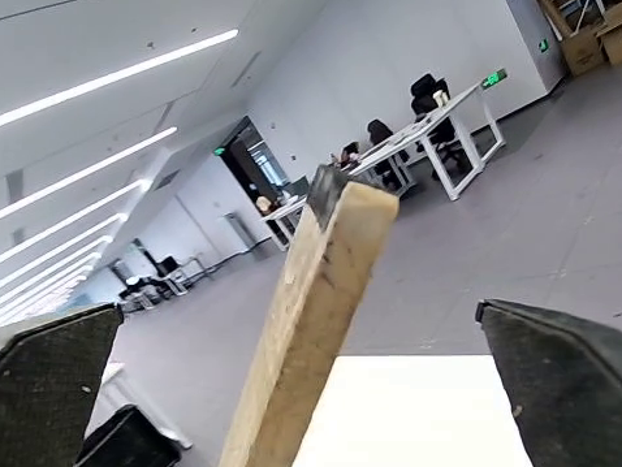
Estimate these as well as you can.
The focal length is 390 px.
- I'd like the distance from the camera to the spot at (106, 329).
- 84 mm.
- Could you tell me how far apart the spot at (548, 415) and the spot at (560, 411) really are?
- Close to 4 mm.
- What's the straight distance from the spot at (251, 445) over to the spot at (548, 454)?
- 56 mm or so.
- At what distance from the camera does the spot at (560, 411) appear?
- Roughly 65 mm.
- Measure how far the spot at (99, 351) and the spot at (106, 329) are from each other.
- Around 5 mm.
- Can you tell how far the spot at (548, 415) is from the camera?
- The depth is 68 mm.
